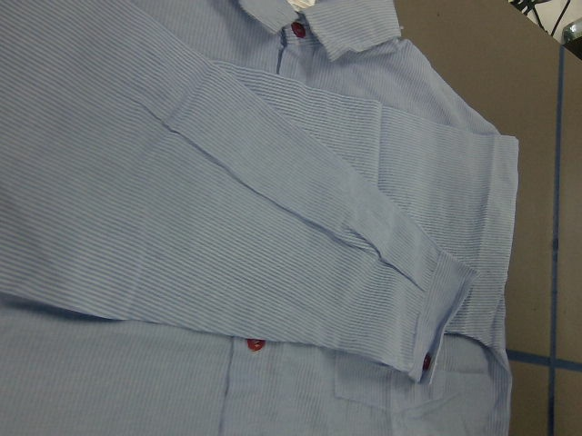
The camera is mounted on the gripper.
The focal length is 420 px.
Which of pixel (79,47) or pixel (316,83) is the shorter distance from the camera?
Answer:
Pretty sure it's pixel (79,47).
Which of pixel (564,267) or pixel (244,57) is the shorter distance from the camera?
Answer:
Pretty sure it's pixel (244,57).
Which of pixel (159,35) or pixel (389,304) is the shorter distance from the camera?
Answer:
Pretty sure it's pixel (159,35).
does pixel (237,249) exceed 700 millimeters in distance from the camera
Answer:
No.
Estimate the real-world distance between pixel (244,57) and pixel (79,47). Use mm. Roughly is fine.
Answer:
They're about 110 millimeters apart.
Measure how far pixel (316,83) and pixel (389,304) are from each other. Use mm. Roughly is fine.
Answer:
Estimated: 188 millimeters.
